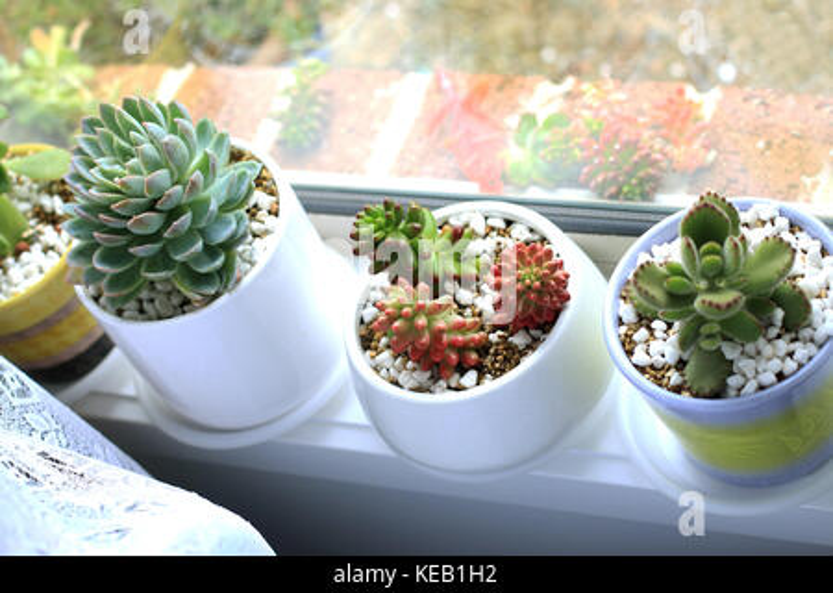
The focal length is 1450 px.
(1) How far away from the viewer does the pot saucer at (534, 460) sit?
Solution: Along the camera's viewing axis, the pot saucer at (534, 460) is 521 mm out.
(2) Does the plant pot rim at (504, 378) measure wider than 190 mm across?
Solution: nope
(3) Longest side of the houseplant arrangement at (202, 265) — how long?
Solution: Physically, the houseplant arrangement at (202, 265) is about 126 mm in length.
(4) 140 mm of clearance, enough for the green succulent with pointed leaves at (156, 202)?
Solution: yep
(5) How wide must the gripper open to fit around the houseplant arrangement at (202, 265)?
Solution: The true width of the houseplant arrangement at (202, 265) is 81 mm.
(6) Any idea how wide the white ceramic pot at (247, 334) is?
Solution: The width across the white ceramic pot at (247, 334) works out to 76 mm.
